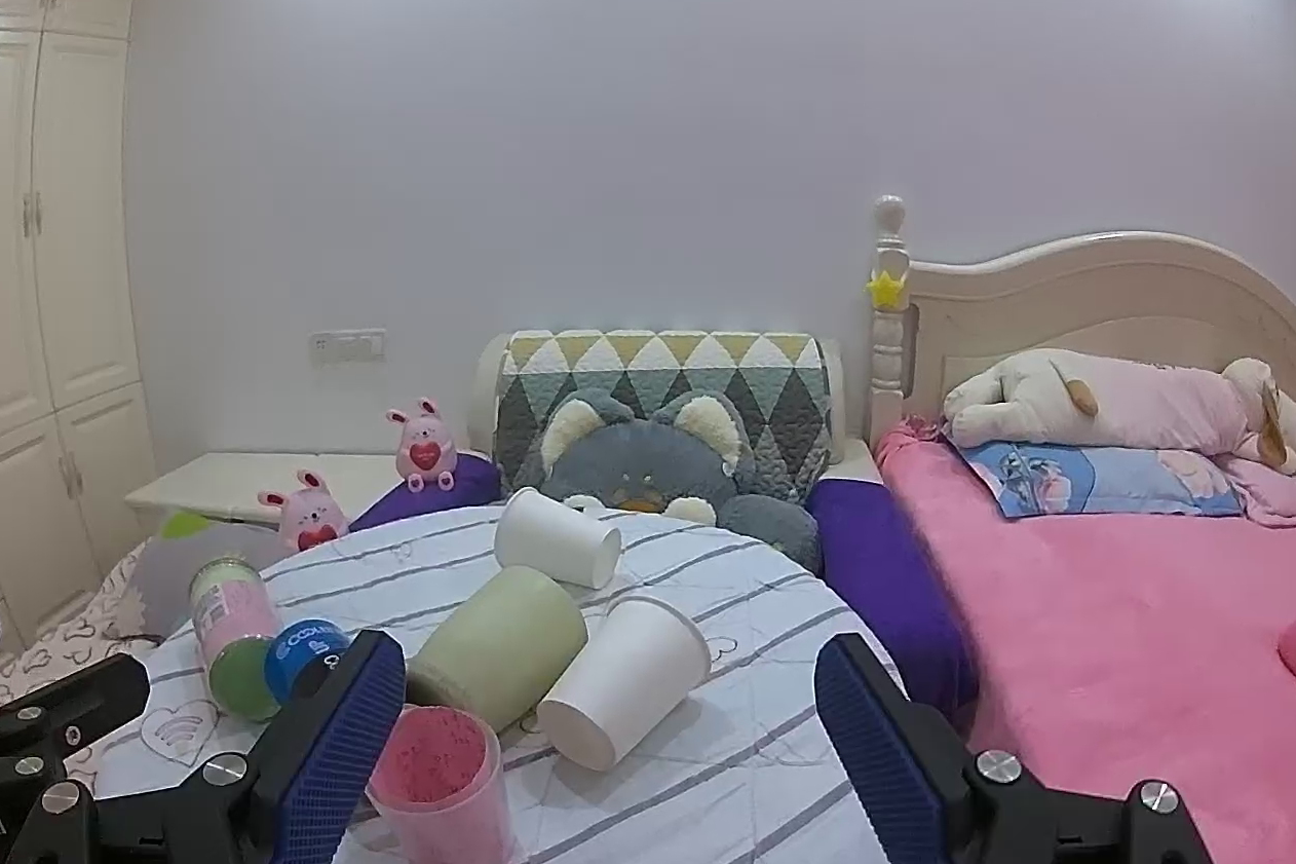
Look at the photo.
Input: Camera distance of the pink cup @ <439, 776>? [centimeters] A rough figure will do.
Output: The camera is 28 cm from the pink cup @ <439, 776>.
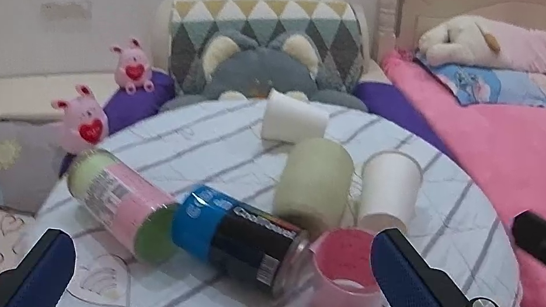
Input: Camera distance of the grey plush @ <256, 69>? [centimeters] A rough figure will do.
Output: The camera is 106 cm from the grey plush @ <256, 69>.
